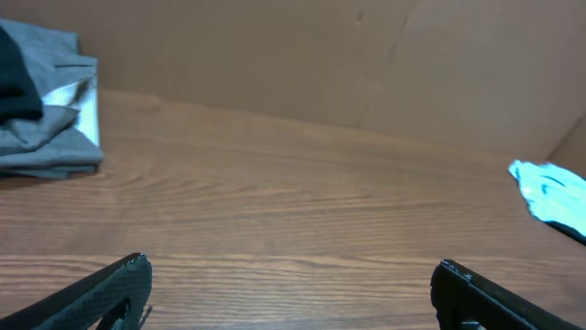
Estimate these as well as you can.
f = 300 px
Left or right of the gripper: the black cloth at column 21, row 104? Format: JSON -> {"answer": "left"}
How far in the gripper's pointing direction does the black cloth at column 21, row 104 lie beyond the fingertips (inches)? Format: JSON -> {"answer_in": 8.9}
